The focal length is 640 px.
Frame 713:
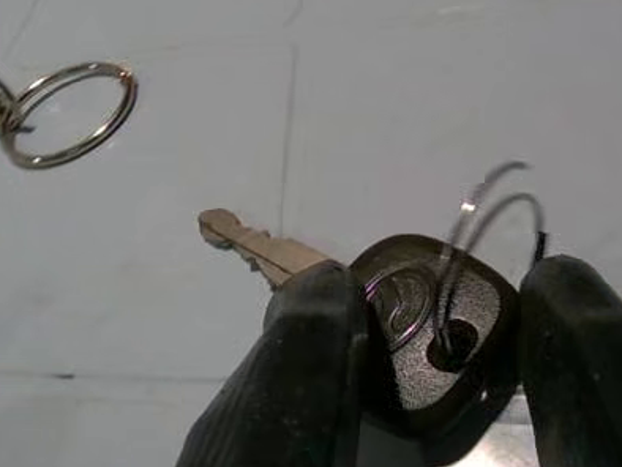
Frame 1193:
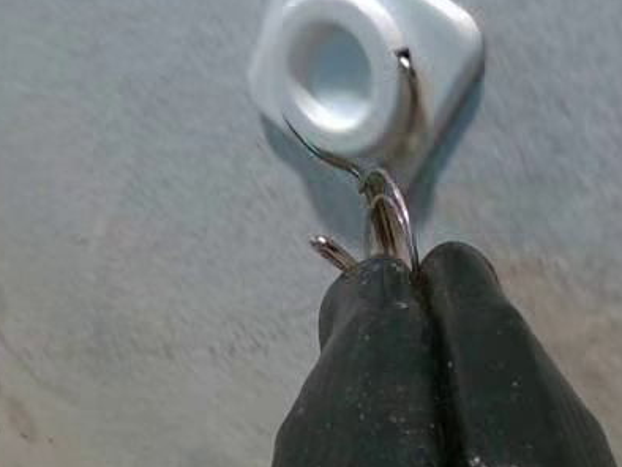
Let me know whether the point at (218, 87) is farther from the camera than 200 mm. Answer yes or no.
no
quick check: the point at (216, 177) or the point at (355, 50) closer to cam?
point at (355, 50)
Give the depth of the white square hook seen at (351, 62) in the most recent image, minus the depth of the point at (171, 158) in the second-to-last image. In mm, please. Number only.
-46
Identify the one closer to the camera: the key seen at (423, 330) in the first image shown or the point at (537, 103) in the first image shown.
key seen at (423, 330) in the first image shown
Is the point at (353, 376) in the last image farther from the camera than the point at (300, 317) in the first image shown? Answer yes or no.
no
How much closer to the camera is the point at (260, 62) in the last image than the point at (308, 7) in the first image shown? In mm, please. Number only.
57
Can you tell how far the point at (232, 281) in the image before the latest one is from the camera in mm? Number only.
132
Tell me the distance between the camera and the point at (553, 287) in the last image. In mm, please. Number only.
113
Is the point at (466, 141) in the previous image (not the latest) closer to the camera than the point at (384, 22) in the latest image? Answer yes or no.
no
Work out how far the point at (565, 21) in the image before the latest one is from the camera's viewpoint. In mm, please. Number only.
152
